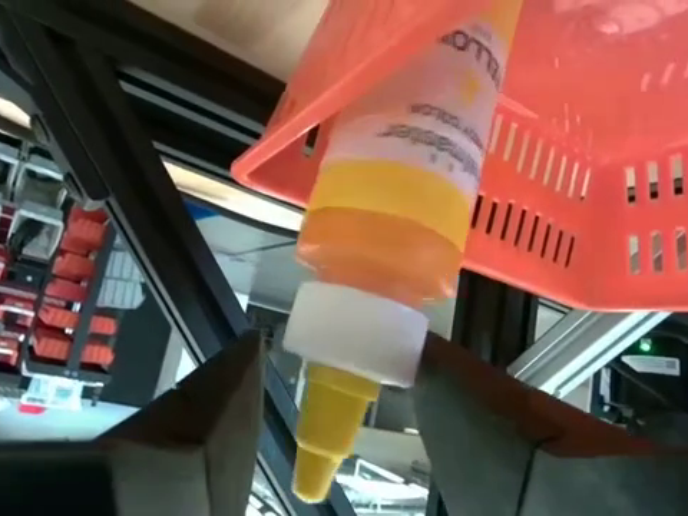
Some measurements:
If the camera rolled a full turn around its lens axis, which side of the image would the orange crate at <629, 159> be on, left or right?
right
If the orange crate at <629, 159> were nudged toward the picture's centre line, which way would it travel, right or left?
left
